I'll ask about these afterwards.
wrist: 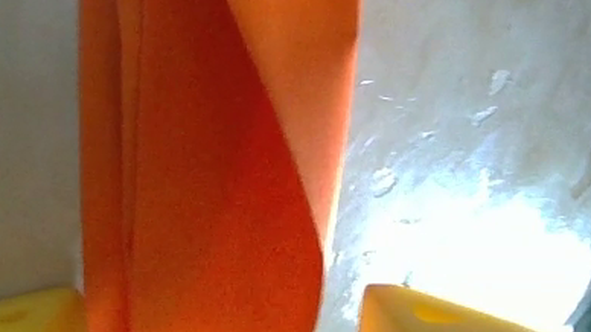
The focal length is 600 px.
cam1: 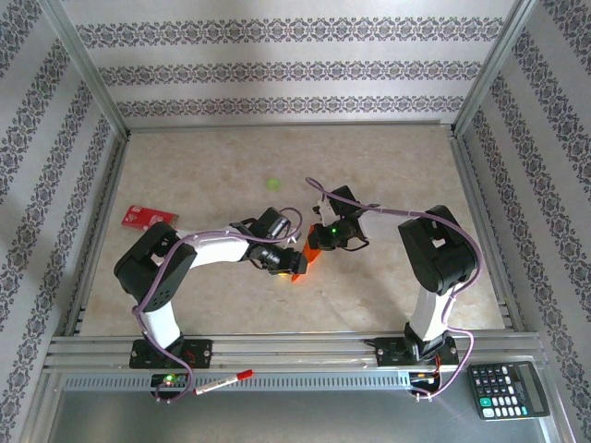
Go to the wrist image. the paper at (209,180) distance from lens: 10 cm
